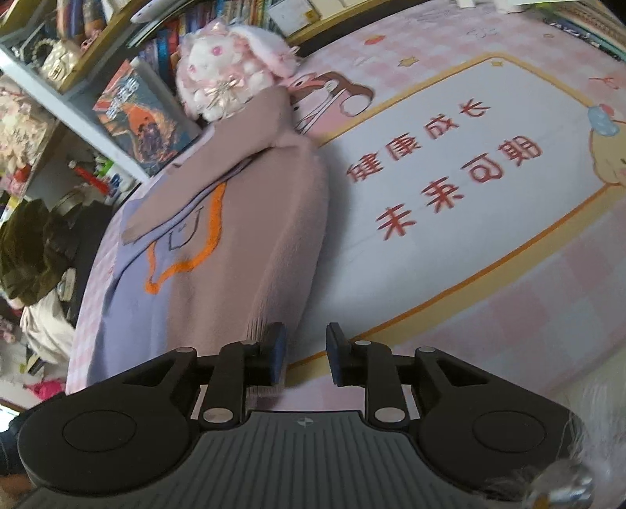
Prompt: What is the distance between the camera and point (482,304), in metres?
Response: 0.126 m

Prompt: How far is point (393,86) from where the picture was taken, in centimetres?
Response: 25.5 cm

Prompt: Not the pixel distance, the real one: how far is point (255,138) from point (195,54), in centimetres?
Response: 24.9 cm

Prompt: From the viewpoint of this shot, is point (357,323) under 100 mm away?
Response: no

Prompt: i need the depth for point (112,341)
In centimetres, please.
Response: 31.1 cm

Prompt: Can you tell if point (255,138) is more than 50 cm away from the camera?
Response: no

